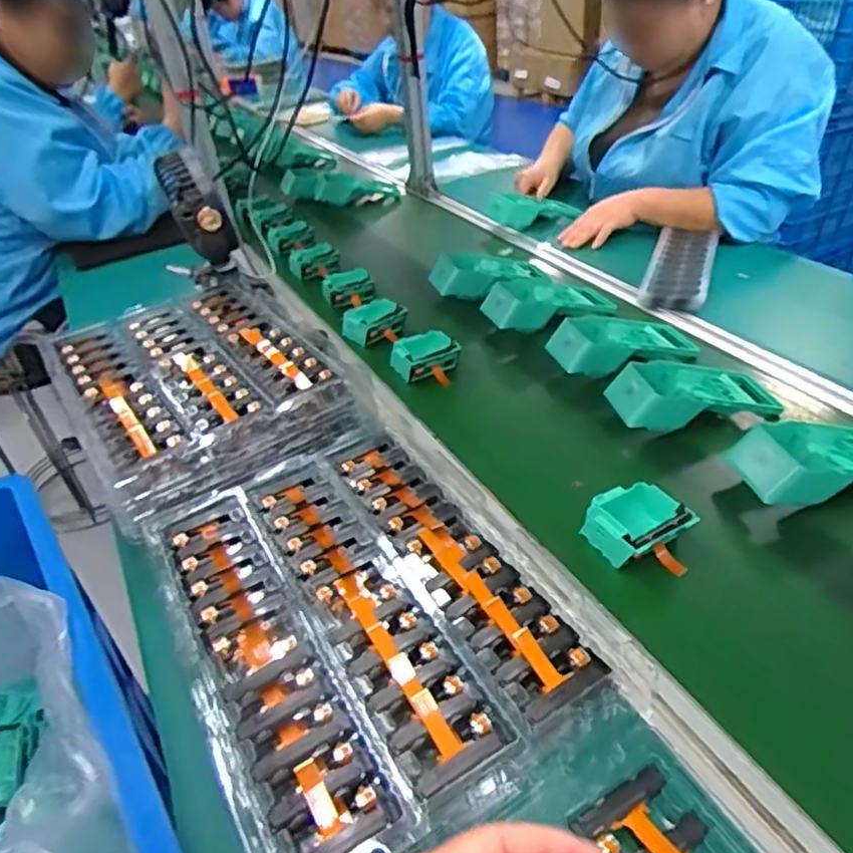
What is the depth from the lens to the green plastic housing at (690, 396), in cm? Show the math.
Edge pixels: (607, 401), (764, 388)
Actual span across the view ≈ 17.9 cm
Apparent span = √((764 - 607)² + (401 - 388)²) = 158 px
Focal length ≈ 630 px
Distance from the camera = focal length · actual span / apparent span = 630 · 17.9 / 158 = 71.4 cm
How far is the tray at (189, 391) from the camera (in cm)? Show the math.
Edge pixels: (100, 482), (342, 369)
Actual span across the view ≈ 30.9 cm
Apparent span = √((342 - 100)² + (482 - 369)²) = 267 px
Distance from the camera = focal length · actual span / apparent span = 630 · 30.9 / 267 = 72.9 cm
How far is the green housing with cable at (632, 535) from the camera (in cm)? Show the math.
Edge pixels: (582, 523), (698, 523)
Actual span across the view ≈ 10.3 cm
Apparent span = 698 - 582 = 116 px
Distance from the camera = focal length · actual span / apparent span = 630 · 10.3 / 116 = 55.9 cm
